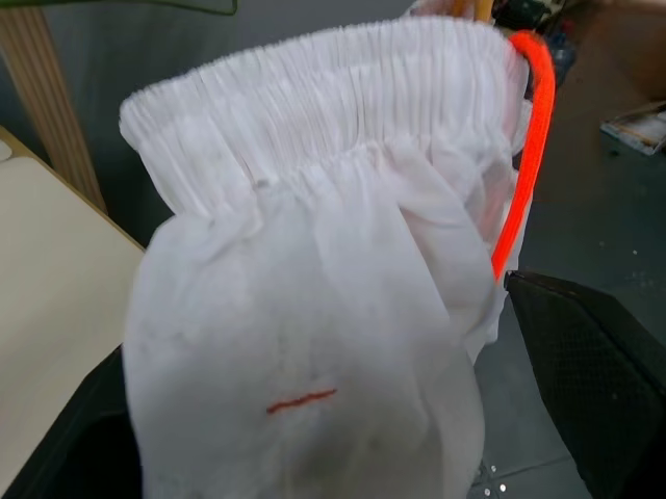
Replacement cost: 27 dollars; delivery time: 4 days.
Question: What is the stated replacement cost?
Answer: 27 dollars.

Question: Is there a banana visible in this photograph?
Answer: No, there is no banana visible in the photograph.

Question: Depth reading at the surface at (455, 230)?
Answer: 8.8 centimetres.

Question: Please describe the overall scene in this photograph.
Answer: A white fabric item with a gathered, elasticated edge hangs in the foreground, with a bright orange-red strip along its right side and a short red mark on its front. Dark gripper parts appear at the lower left and right edges of the view. A pale tabletop is on the left, and a dark floor with a few scattered items is visible in the background.

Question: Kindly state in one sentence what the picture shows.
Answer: The picture shows a close view of a white fabric item with an elasticated edge and a bright orange-red strip, seen between dark gripper parts.

